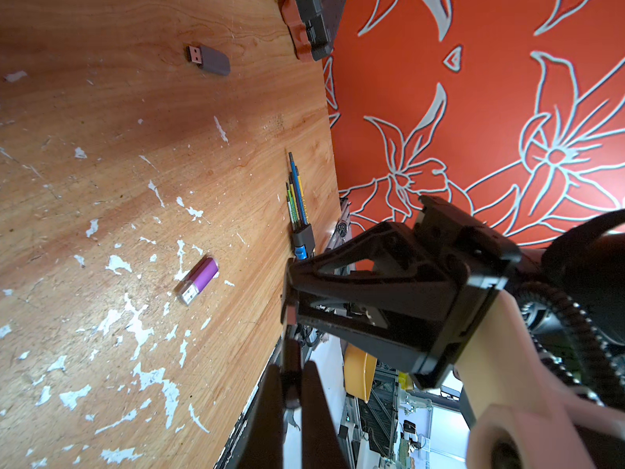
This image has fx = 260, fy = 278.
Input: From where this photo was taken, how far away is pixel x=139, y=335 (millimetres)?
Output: 196 mm
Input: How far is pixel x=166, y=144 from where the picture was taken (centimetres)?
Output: 21.2 cm
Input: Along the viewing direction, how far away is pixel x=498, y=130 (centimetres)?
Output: 58.9 cm
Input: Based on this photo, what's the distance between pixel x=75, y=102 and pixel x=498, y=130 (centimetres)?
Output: 71.1 cm
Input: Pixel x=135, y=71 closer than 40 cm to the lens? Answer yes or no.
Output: yes
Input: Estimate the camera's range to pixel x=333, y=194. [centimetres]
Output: 64.7 cm
